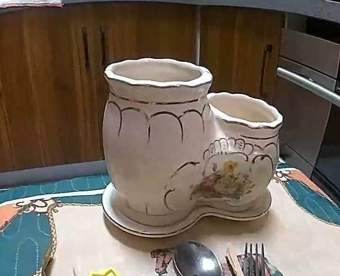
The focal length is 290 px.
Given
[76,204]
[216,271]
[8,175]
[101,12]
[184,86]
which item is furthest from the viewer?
[8,175]

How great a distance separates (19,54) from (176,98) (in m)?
0.916

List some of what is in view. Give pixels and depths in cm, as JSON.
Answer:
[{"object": "fork", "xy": [256, 275], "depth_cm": 23.5}, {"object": "spoon", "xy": [195, 261], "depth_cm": 22.7}, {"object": "cream ceramic two-pot utensil holder", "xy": [188, 158], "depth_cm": 21.9}]

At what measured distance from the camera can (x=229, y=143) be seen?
0.247 m

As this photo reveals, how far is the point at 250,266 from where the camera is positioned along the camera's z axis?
244 millimetres

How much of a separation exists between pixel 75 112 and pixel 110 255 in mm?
911

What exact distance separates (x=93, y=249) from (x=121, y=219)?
0.125 feet

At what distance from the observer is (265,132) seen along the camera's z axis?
0.245 metres

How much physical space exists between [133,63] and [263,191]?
17.0 centimetres

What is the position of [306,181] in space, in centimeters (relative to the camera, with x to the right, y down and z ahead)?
(20.6, 5.2, 39.5)

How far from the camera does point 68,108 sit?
105.4 cm

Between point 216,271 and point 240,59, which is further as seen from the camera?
point 240,59

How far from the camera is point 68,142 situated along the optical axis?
1112 mm

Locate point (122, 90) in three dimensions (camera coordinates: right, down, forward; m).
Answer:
(-0.032, -0.034, 0.205)

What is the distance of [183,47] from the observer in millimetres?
1113

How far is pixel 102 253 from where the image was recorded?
0.238 meters

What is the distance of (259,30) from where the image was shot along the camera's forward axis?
0.759 metres

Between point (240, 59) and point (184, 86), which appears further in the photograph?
point (240, 59)
